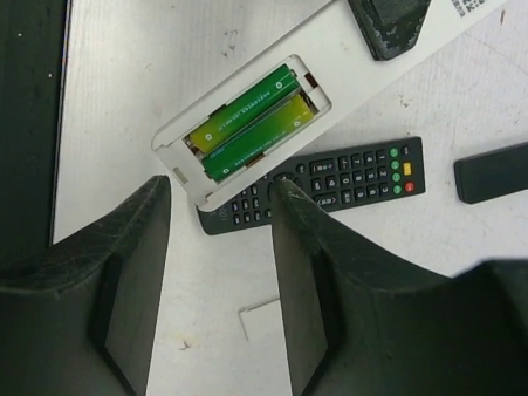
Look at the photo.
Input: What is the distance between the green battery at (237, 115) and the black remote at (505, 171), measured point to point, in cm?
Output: 32.2 centimeters
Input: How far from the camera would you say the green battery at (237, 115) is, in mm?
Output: 160 millimeters
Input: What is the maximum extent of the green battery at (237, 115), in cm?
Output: 4.2 centimeters
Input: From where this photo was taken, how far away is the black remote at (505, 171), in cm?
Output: 38.3 centimeters
